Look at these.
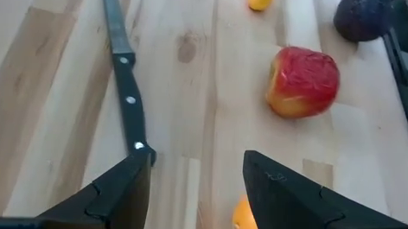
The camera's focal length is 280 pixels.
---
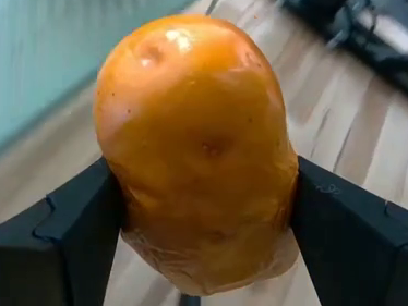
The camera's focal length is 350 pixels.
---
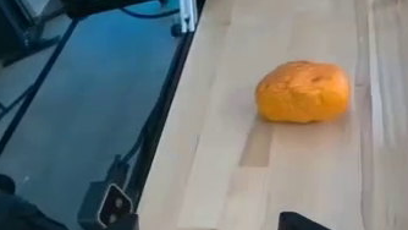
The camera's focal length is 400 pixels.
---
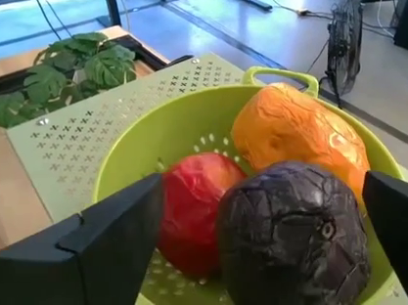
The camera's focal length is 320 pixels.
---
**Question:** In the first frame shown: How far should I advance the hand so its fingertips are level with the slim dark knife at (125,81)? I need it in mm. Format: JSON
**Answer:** {"value_mm": 134}

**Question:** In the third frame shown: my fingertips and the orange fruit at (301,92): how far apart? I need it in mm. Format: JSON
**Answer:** {"value_mm": 296}

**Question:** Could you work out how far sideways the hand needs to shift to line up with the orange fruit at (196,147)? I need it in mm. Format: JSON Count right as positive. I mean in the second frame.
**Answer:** {"right_mm": -4}

